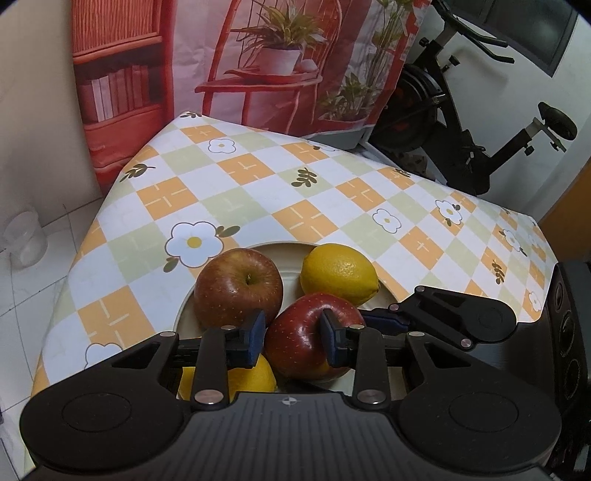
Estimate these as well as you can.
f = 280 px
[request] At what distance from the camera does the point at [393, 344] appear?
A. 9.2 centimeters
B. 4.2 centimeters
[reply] A
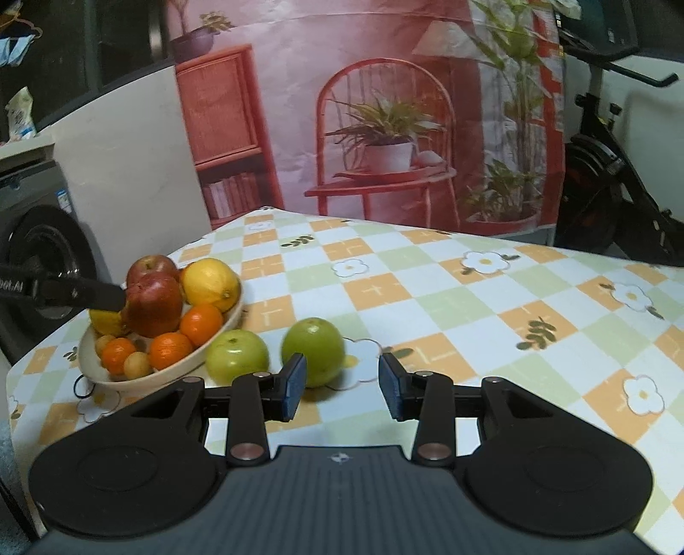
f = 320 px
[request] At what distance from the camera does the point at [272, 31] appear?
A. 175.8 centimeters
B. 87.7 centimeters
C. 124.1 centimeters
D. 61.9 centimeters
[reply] D
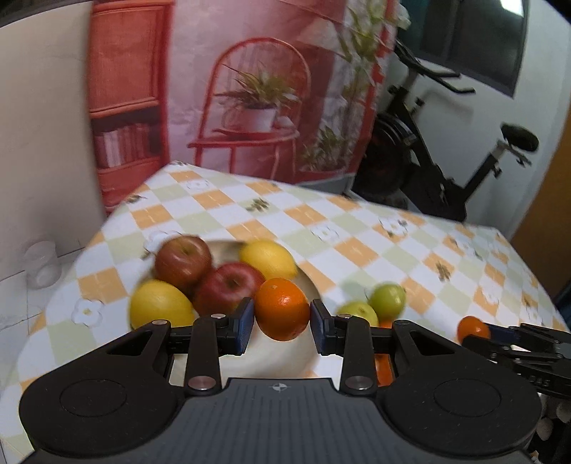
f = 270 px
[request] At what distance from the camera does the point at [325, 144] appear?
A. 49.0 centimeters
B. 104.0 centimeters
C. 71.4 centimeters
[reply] B
